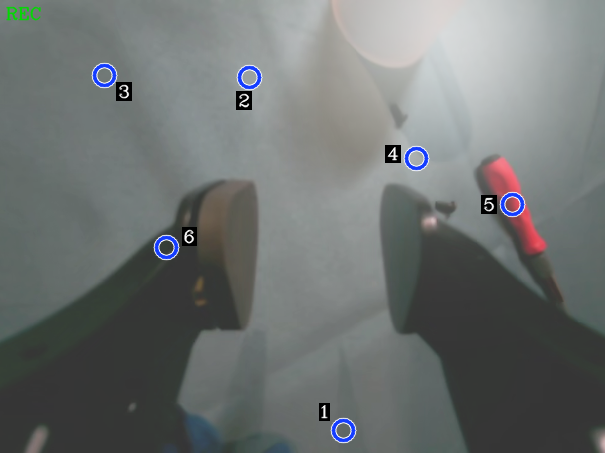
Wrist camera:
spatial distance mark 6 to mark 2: 16.6 centimetres.
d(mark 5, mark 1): 19.7 centimetres.
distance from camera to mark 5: 25.2 centimetres.
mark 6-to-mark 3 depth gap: 10.8 centimetres.
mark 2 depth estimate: 21.6 centimetres.
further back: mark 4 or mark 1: Mark 4.
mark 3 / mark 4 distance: 20.1 centimetres.
